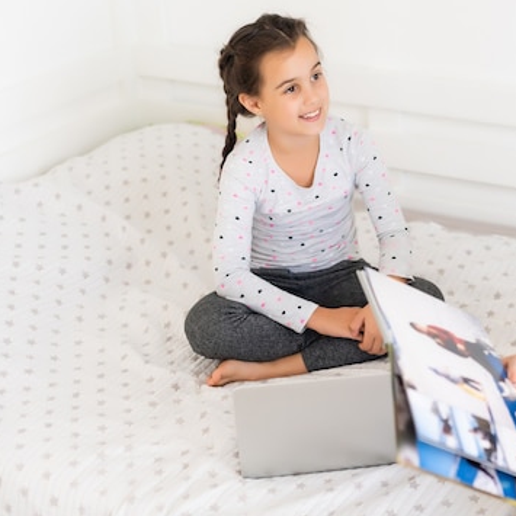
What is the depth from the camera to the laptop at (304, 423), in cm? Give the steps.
Edge pixels: (236, 432), (393, 416)
Physical size across the view ≈ 21.7 cm
Size in pixels = √((393 − 236)² + (432 − 416)²) = 158 px
Focal length ≈ 1110 px
Distance = focal length × physical size ÷ size in pixels = 1110 × 21.7 ÷ 158 = 152.4 cm
